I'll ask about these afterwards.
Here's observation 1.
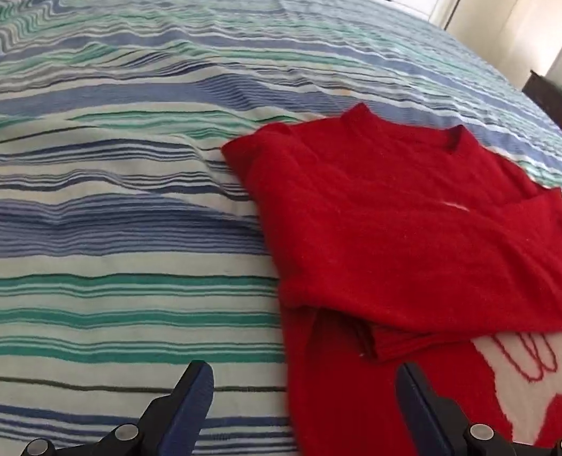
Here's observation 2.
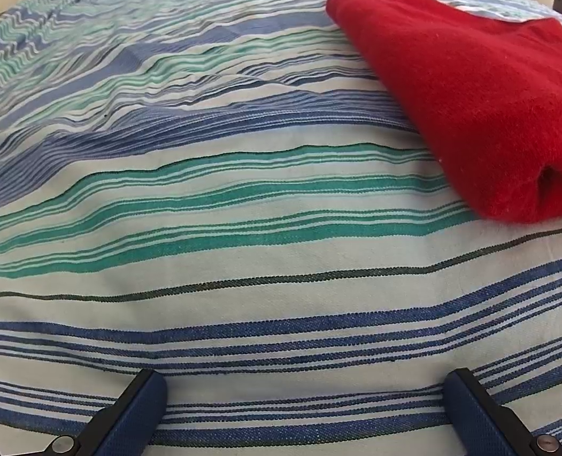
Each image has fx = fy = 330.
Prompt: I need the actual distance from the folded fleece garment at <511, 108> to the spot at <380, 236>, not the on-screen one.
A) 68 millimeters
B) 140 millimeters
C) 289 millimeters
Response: A) 68 millimeters

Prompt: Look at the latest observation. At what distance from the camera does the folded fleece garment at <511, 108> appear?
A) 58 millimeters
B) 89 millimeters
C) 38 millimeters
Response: B) 89 millimeters

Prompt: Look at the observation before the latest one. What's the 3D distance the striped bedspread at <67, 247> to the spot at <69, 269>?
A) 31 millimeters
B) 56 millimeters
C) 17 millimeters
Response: C) 17 millimeters

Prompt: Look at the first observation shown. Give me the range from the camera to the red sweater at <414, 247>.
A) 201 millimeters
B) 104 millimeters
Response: A) 201 millimeters

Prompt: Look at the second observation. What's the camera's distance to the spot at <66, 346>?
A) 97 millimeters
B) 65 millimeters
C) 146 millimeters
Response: A) 97 millimeters

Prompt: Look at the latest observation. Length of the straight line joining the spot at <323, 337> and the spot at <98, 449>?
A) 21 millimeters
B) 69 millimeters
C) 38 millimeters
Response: B) 69 millimeters

